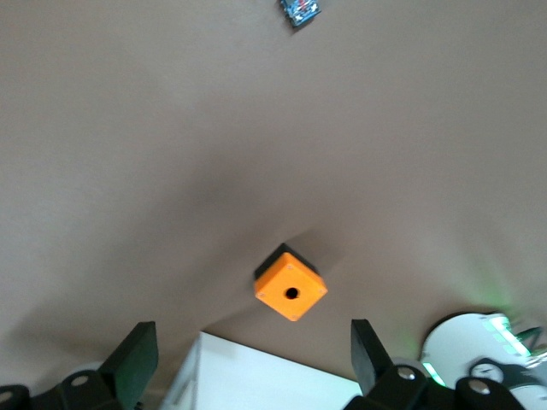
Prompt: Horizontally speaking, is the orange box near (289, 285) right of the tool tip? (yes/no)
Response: Yes.

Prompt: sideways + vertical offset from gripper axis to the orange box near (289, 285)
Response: 0.033 m to the right / 0.088 m down.

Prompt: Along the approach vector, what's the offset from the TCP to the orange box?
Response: About 0.298 m.

